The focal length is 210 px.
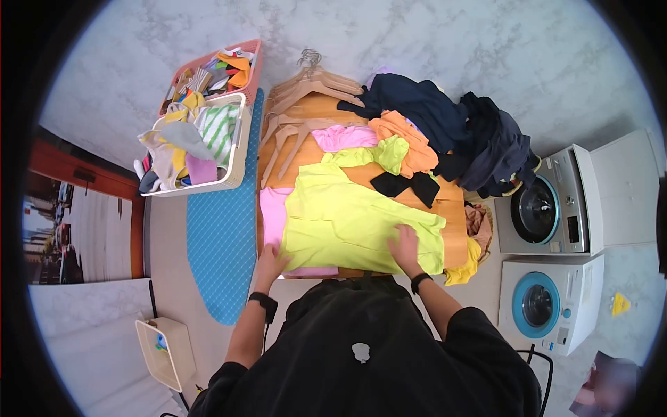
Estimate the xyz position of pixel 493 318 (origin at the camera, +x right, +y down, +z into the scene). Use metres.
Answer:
(1.384, 0.889, 1.543)

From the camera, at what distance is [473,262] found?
0.94 metres

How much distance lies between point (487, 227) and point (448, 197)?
1.205ft

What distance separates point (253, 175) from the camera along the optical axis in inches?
25.50

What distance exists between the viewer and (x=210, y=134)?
0.39m

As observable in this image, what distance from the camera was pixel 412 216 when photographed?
2.371 ft

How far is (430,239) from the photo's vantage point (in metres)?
0.72

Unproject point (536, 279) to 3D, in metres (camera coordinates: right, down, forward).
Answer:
(1.381, 0.403, 1.072)

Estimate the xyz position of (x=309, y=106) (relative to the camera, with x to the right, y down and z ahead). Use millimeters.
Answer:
(-154, -468, 751)

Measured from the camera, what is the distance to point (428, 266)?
72.5 centimetres

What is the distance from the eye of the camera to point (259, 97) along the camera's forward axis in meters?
0.68

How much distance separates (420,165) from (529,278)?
1377mm

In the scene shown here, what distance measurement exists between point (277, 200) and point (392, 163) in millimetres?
393

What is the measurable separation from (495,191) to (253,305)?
90.3cm

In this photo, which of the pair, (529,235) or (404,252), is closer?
(404,252)

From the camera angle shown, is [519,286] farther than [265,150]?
Yes

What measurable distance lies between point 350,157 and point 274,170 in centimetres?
27.4

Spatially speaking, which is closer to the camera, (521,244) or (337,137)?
(337,137)

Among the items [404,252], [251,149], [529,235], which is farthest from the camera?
[529,235]

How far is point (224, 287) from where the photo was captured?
605mm

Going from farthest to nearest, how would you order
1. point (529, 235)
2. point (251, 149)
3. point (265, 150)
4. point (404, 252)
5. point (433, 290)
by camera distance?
point (529, 235) → point (265, 150) → point (251, 149) → point (404, 252) → point (433, 290)

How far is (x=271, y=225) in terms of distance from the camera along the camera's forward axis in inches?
26.70

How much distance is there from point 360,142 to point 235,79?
45.9 cm
